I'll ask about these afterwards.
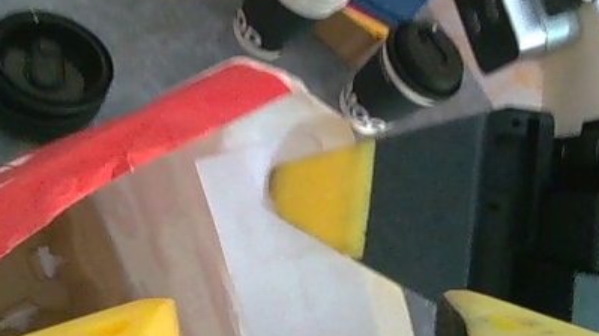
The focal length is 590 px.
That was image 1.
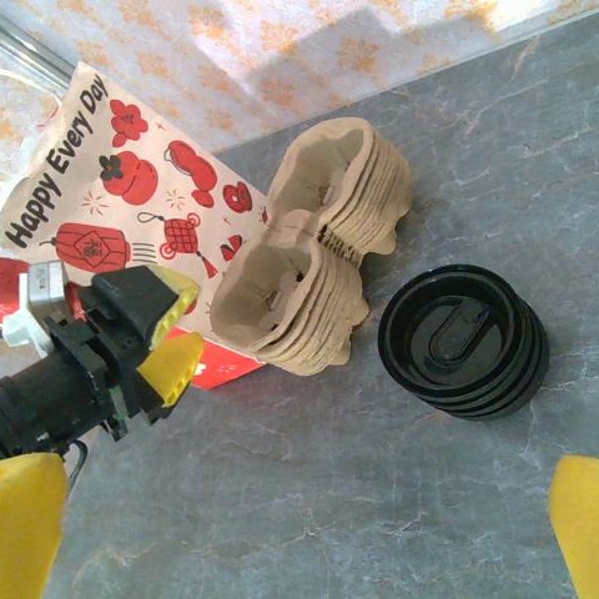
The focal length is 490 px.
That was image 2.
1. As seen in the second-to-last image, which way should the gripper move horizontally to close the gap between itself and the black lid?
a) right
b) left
b) left
